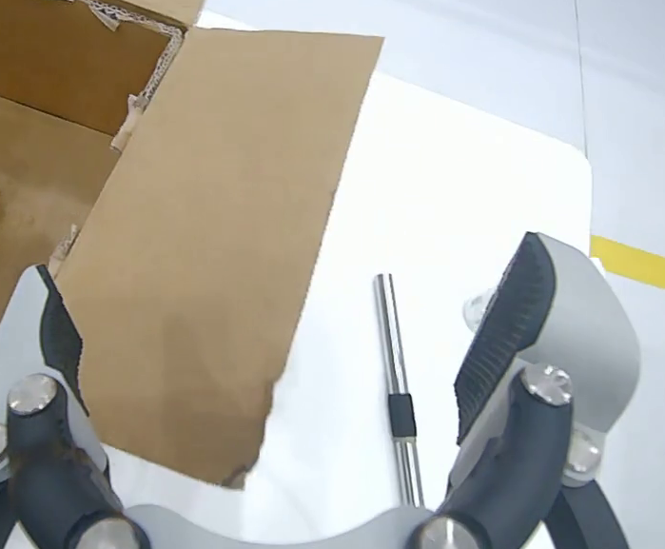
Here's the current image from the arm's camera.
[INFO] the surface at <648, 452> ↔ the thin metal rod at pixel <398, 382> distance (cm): 103
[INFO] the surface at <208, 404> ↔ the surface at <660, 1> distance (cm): 232
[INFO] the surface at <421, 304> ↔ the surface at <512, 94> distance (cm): 119
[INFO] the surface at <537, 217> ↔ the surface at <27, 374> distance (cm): 48
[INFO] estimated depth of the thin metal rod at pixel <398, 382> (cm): 39
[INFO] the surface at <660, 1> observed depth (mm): 1711
